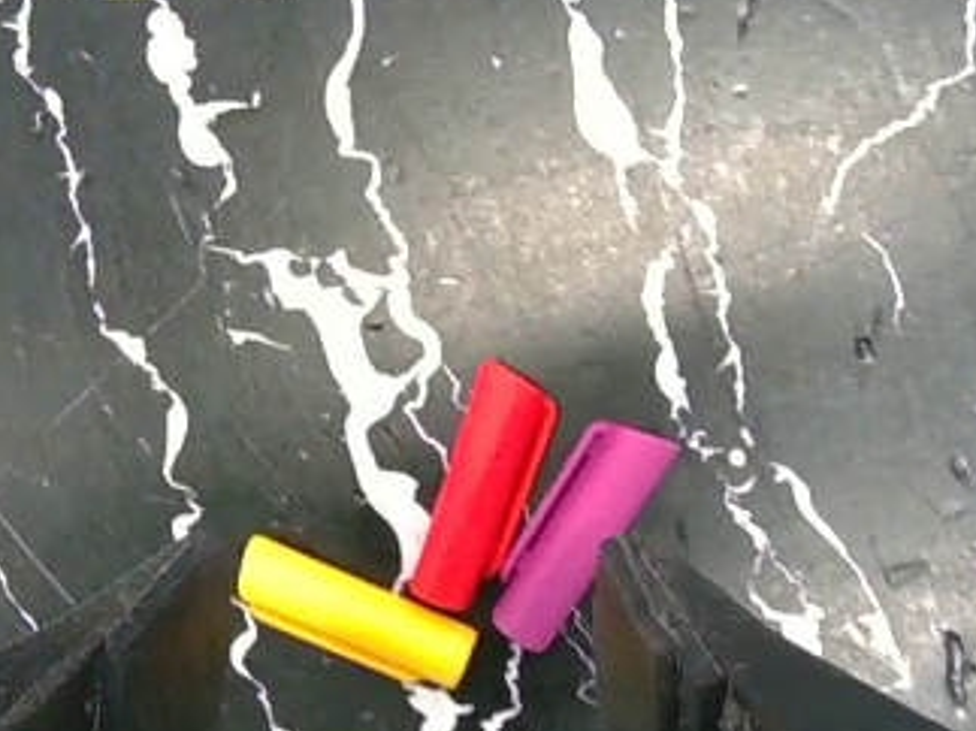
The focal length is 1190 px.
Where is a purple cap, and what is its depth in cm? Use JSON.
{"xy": [614, 466], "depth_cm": 19.4}
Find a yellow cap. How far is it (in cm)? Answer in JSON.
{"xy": [294, 593], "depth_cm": 20.1}
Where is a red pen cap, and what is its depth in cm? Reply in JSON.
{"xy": [509, 427], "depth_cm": 19.6}
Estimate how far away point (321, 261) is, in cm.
20.6
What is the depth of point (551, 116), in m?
0.20
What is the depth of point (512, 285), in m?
0.20
